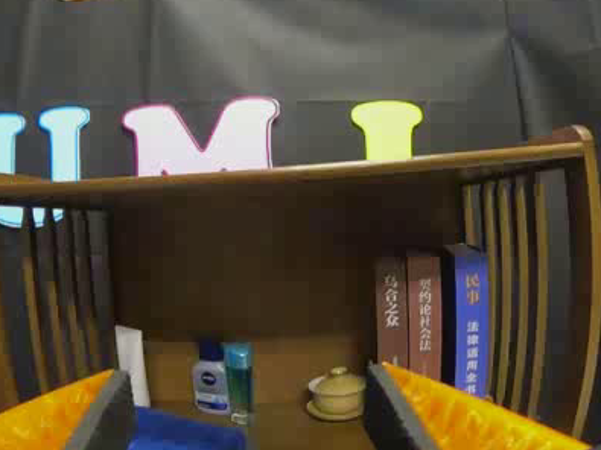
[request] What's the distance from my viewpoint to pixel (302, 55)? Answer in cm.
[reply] Approximately 107.1 cm
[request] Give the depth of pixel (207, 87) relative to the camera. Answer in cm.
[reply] Approximately 104.9 cm
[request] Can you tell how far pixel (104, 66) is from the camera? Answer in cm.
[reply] Approximately 103.5 cm
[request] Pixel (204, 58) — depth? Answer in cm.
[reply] Approximately 105.3 cm
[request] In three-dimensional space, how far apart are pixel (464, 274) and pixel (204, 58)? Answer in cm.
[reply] Approximately 81.5 cm
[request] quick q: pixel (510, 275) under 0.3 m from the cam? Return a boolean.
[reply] False
